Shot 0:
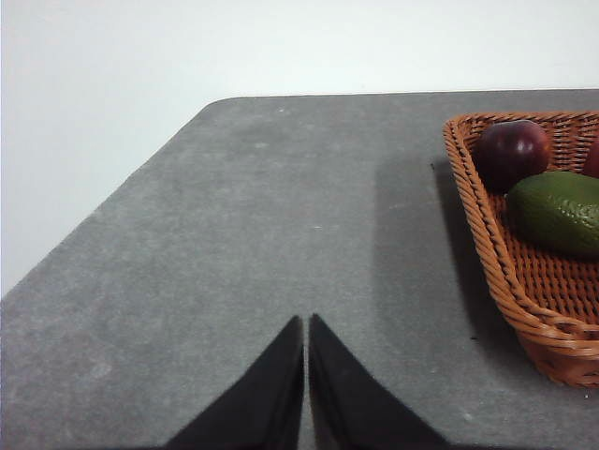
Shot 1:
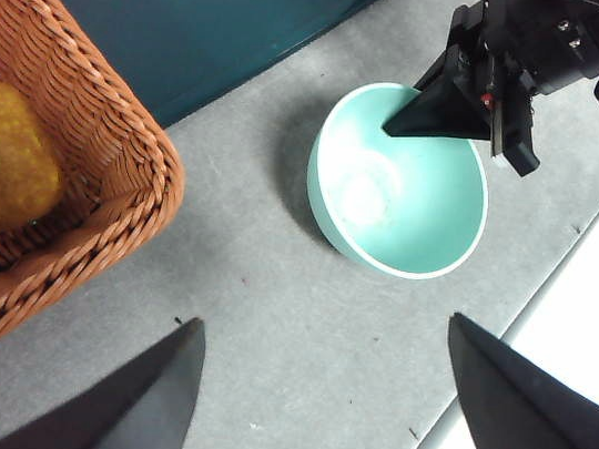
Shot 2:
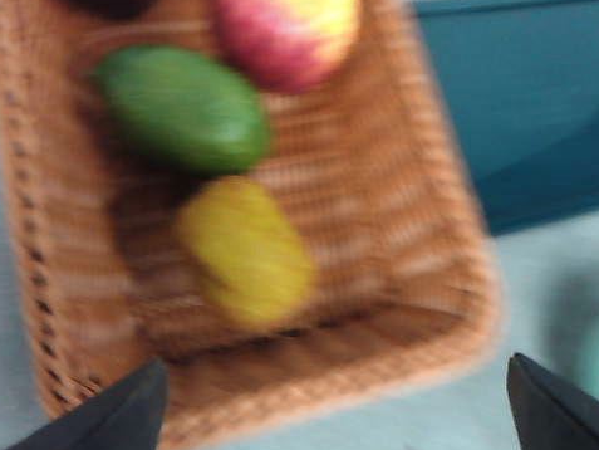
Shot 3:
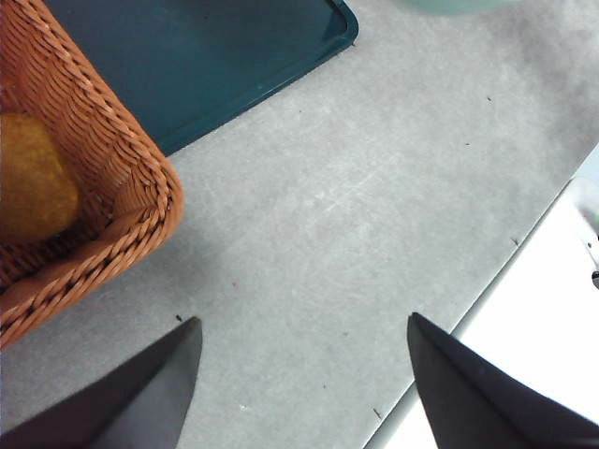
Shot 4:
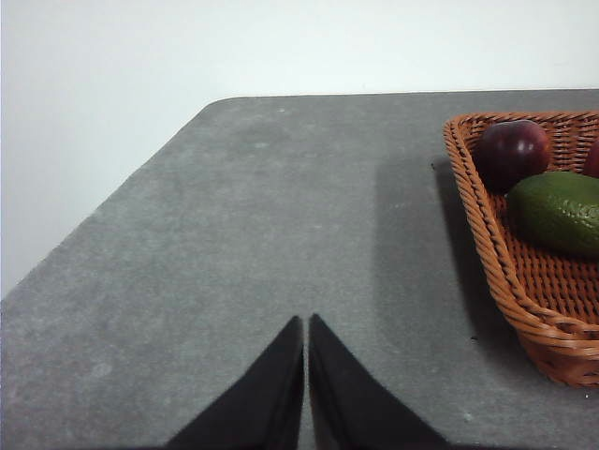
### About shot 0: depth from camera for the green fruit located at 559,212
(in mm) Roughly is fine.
I'd estimate 285 mm.

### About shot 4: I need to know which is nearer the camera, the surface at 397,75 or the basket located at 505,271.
The basket located at 505,271, by the look of it.

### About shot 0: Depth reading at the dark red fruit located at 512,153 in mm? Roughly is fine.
Approximately 354 mm.

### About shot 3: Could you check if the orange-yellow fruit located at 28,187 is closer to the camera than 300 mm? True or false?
True

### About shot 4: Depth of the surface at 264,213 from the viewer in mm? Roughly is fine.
I'd say 402 mm.

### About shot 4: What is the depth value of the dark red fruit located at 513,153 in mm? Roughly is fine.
It's about 354 mm away.

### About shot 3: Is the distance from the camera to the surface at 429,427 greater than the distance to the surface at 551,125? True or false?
False

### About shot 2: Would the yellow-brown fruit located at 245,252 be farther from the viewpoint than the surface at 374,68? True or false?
False

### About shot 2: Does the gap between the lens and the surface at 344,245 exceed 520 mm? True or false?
False

